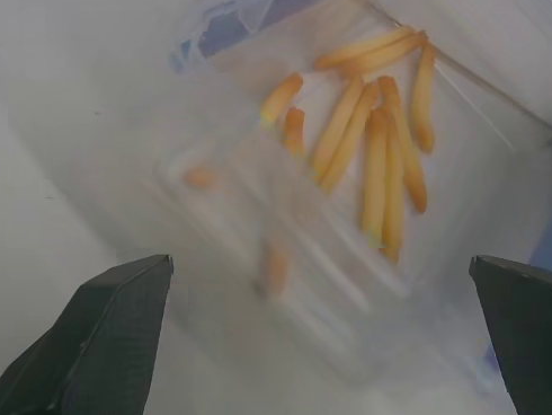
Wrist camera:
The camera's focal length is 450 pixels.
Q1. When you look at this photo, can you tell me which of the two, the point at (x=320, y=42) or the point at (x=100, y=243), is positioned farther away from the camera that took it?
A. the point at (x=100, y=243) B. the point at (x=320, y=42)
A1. B.

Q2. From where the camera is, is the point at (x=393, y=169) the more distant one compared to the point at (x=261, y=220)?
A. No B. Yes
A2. B.

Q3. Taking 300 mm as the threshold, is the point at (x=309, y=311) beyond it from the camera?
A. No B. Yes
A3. A.

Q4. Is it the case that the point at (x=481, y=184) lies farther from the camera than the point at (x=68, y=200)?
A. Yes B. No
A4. A.

